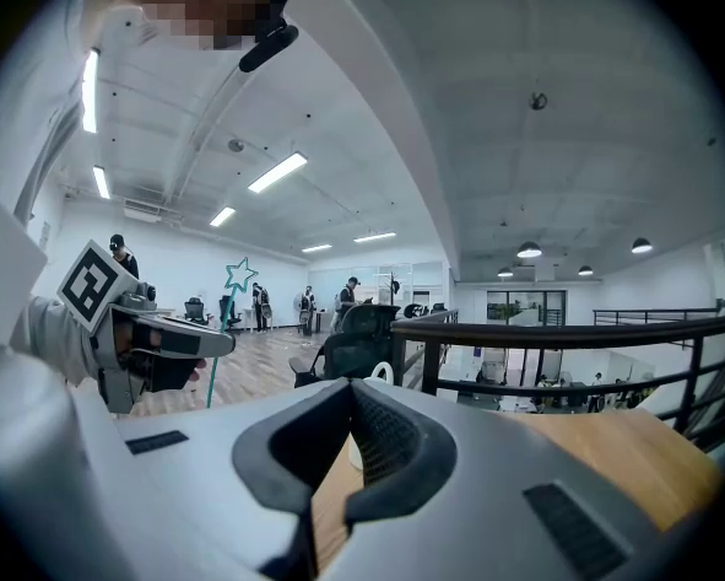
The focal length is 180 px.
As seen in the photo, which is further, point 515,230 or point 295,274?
point 295,274

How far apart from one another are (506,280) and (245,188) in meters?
7.552

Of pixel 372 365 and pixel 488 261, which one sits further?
pixel 488 261

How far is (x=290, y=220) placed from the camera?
465.9 centimetres

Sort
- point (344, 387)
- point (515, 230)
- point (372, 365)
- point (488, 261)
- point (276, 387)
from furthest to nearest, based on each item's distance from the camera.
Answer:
point (488, 261), point (515, 230), point (276, 387), point (372, 365), point (344, 387)

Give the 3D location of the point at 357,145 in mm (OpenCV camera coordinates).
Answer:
(-59, -2294, 2487)

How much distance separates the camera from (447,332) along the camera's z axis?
65.1 centimetres

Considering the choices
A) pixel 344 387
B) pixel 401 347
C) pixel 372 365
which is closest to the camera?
pixel 344 387

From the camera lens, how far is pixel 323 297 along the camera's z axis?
5.367 m

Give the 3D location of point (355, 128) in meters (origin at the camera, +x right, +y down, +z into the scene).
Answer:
(-0.085, -2.339, 2.162)

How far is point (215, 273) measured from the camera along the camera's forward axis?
4.219m

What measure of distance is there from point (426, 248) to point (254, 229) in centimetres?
504.2

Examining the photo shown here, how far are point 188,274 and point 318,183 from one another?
3916 millimetres

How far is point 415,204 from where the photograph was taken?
407.2 centimetres

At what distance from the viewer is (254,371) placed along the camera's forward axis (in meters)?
2.282

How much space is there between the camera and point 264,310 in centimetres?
476.2

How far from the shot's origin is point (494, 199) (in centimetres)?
316.4

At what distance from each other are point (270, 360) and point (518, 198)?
5695mm

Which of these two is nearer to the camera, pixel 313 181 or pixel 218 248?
pixel 313 181

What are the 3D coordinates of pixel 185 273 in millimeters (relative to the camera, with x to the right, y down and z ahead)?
(-4402, -431, 3508)

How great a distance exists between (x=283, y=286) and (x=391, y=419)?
5923 mm

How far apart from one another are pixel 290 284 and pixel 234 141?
449.1 cm

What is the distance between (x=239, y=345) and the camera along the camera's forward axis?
3380mm
